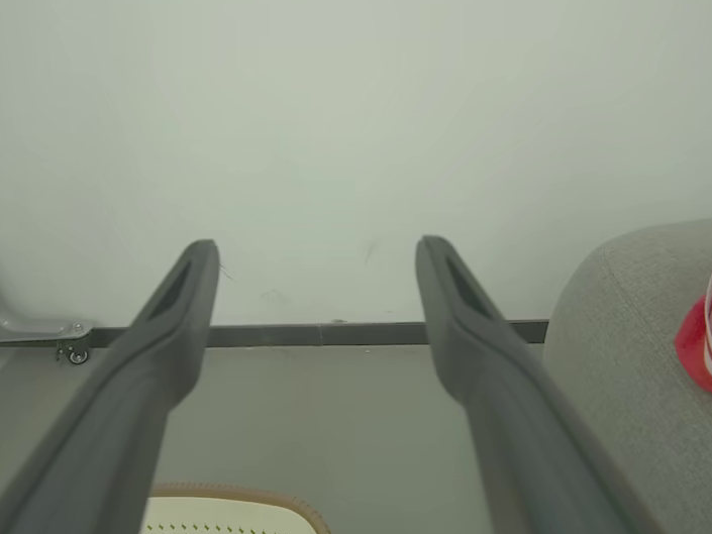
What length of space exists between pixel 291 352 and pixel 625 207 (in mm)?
616

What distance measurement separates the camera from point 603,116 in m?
0.737

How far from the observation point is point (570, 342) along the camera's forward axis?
52.0cm

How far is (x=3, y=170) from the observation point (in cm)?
84.5

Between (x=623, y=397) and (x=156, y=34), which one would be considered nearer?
(x=623, y=397)

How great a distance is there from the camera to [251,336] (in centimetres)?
98.8

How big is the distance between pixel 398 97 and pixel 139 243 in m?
0.534

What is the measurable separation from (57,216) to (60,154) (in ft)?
0.420

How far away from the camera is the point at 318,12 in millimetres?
691

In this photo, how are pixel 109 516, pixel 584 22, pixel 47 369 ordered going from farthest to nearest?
pixel 47 369
pixel 584 22
pixel 109 516

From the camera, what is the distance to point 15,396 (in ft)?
2.960

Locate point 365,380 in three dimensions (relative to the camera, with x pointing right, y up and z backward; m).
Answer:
(0.015, -0.203, -0.901)

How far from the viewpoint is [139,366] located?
3.07 inches

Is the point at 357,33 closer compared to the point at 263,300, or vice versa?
the point at 357,33

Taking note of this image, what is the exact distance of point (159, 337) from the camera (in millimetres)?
83

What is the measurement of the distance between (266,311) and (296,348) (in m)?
0.099

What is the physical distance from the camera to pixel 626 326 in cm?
44.0

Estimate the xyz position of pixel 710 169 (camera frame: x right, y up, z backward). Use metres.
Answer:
(0.497, 0.138, -0.762)

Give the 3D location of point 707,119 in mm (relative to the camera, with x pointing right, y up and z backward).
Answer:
(470, 198, -727)

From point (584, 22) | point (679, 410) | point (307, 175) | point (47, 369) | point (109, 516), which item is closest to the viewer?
point (109, 516)

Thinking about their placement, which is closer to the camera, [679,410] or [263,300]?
[679,410]

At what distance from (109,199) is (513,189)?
686mm

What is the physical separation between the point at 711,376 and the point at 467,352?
1.079ft
